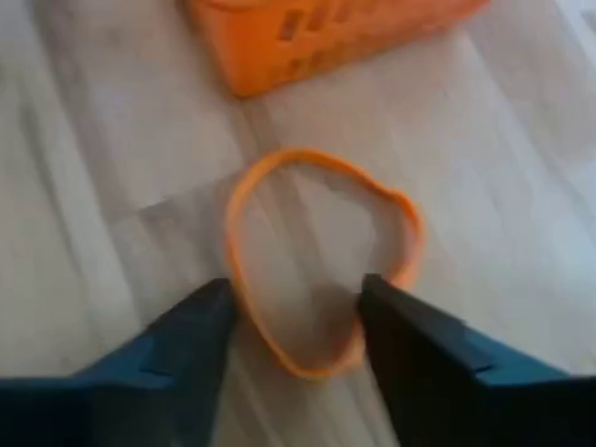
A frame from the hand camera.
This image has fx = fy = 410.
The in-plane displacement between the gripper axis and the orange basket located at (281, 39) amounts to 0.6cm to the left and 6.3cm up.
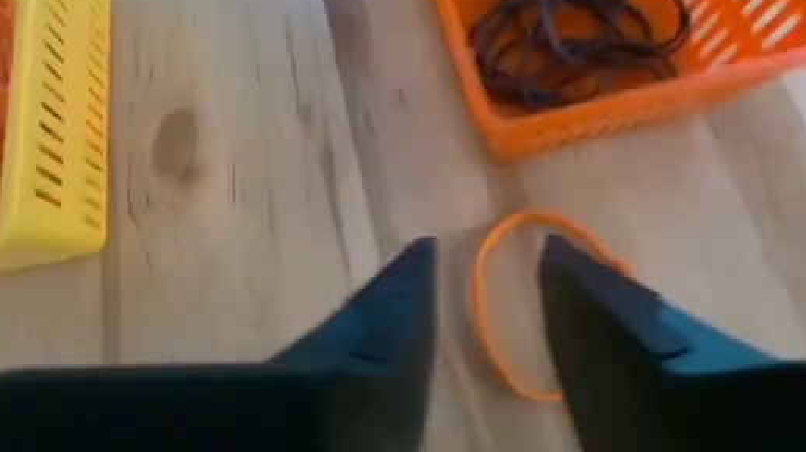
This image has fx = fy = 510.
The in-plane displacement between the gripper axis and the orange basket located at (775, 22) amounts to 9.5cm to the right and 4.4cm up.
